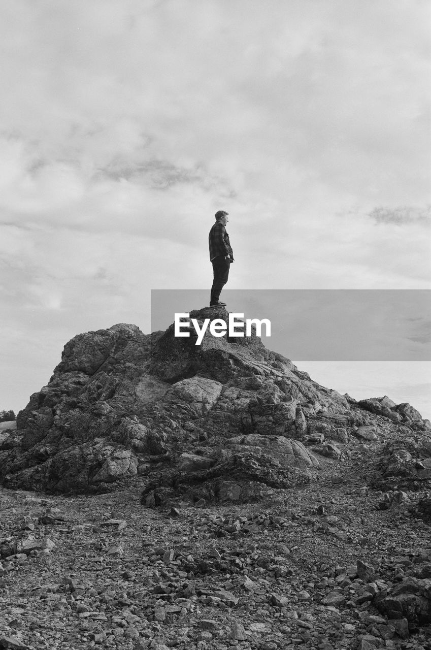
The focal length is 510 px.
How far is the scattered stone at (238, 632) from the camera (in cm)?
739.5
